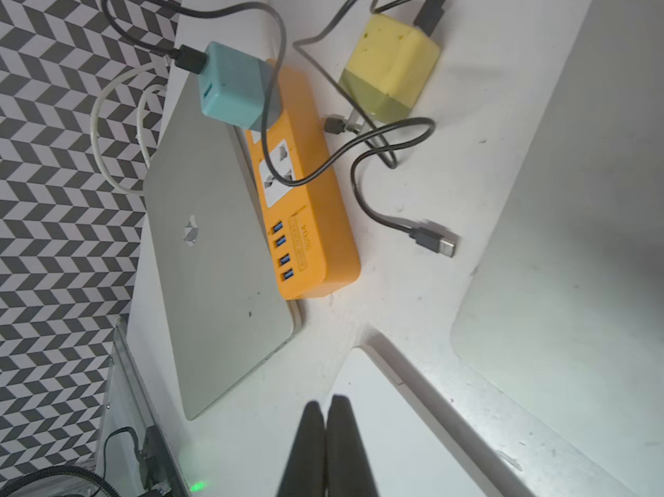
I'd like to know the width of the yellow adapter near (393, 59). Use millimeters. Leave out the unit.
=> 42
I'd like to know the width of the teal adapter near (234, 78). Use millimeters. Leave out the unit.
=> 57
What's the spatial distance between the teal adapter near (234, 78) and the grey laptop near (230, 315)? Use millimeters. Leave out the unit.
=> 177
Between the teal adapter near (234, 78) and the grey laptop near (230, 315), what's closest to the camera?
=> teal adapter
